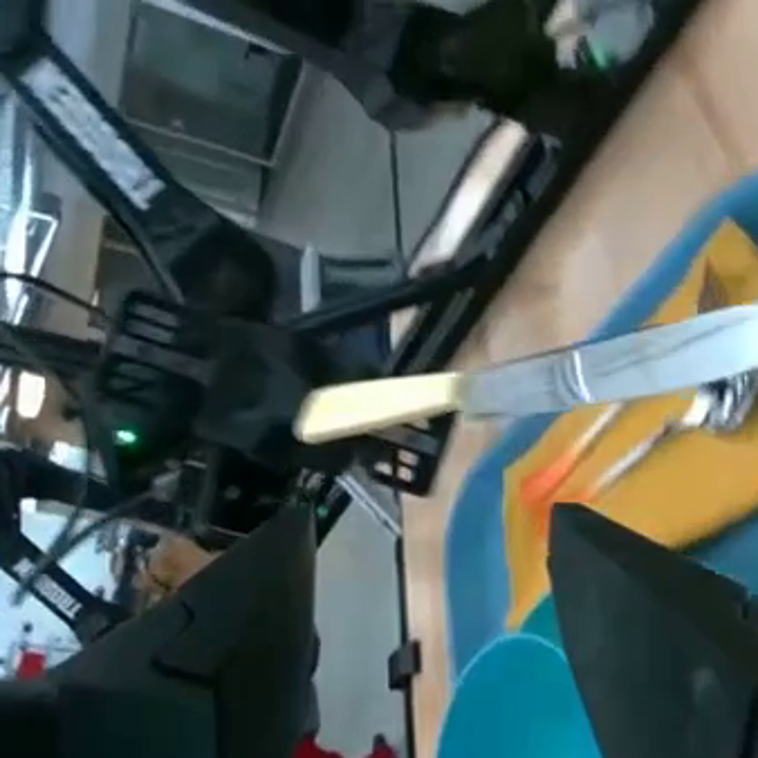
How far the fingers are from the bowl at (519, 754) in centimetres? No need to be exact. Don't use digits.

Twenty-eight centimetres.

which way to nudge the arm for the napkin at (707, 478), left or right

Right.

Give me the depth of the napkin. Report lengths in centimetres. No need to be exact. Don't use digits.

Thirty-two centimetres.

